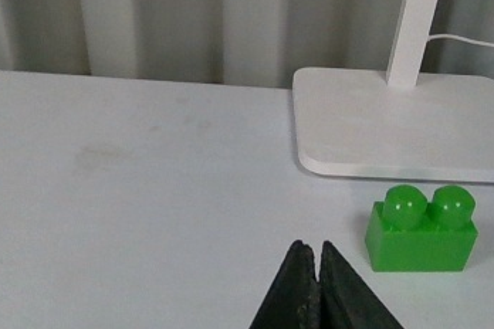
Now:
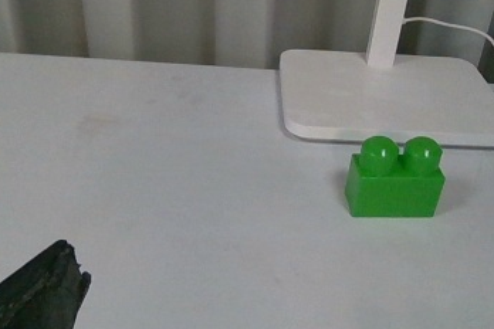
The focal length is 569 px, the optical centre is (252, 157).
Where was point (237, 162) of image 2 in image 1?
[247, 203]
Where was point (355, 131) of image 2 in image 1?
[376, 167]
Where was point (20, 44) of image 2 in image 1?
[16, 60]
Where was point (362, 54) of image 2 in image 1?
[382, 73]
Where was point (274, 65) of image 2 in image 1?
[287, 84]
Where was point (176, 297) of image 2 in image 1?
out of view
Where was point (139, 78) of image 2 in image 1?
[142, 100]
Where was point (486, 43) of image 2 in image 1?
out of view
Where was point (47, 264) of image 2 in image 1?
on the gripper
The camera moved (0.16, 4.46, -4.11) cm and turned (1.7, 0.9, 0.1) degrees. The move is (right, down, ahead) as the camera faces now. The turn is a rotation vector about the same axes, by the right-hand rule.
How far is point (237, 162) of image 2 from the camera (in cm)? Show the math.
Match in image 1: (247, 203)
Lens distortion: small
With the camera's turn undone = (247, 203) rotated by (-1.7, -0.9, -0.1) degrees = (238, 220)
Disparity in y = 220 - 162 = 58 px
Pixels from centre = 220 - 157 = 63 px
Depth = (focal length * move down - pixels from centre * move ahead) / disparity = (569 * 4.46 - 63 * (-4.11)) / 58 = (2537.74 - (-258.93)) / 58 = 2796.67 / 58 = 48.2 cm
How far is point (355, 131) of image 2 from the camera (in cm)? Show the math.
Match in image 1: (376, 167)
Lens distortion: small
With the camera's turn undone = (376, 167) rotated by (-1.7, -0.9, -0.1) degrees = (367, 184)
Disparity in y = 184 - 131 = 53 px
Pixels from centre = 184 - 157 = 27 px
Depth = (focal length * move down - pixels from centre * move ahead) / disparity = (569 * 4.46 - 27 * (-4.11)) / 53 = (2537.74 - (-110.97)) / 53 = 2648.71 / 53 = 50.0 cm
